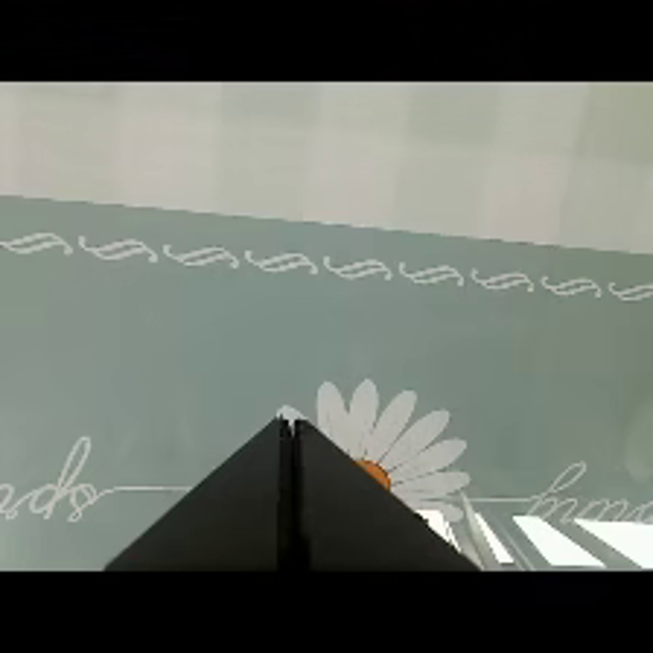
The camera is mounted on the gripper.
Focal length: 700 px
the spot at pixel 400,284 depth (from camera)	12.6in.
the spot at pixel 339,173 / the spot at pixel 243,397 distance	4.3in.
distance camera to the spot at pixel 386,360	13.0in.
